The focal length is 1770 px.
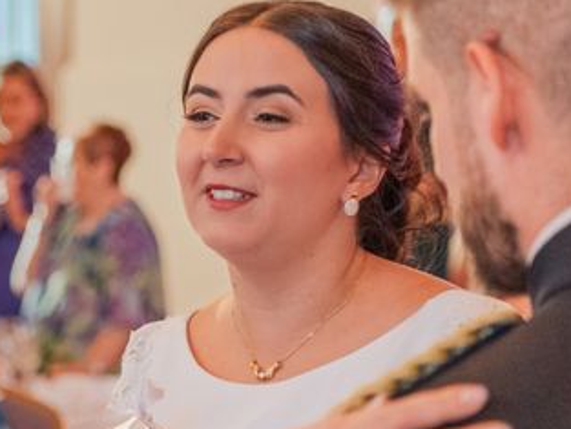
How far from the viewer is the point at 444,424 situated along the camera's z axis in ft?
4.11

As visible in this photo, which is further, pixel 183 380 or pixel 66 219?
pixel 66 219

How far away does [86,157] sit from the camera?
693 cm

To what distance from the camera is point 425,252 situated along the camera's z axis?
3.06 m

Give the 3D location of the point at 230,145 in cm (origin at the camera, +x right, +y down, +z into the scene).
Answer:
(-8, -10, 251)

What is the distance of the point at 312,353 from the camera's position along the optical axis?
252cm

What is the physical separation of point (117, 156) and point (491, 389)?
582 centimetres

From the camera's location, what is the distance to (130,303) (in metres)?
6.58

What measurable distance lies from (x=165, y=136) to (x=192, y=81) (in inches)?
217

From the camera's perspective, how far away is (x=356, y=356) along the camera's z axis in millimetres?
2457

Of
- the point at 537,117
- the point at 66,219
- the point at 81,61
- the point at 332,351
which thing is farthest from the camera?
the point at 81,61

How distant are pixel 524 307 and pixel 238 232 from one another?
122 centimetres

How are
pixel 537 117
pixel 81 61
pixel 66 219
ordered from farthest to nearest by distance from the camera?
1. pixel 81 61
2. pixel 66 219
3. pixel 537 117

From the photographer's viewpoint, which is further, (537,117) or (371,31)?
(371,31)

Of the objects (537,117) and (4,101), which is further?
(4,101)

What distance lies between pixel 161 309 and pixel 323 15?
4077 mm

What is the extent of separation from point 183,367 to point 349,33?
55 centimetres

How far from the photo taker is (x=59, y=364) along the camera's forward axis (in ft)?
21.4

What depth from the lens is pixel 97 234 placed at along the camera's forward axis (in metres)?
6.72

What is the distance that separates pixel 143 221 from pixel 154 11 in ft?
5.81

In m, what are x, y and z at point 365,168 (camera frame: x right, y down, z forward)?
(0.12, -0.07, 2.61)

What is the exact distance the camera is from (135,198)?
8.18 meters

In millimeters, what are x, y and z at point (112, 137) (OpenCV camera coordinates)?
(-683, -303, 6983)
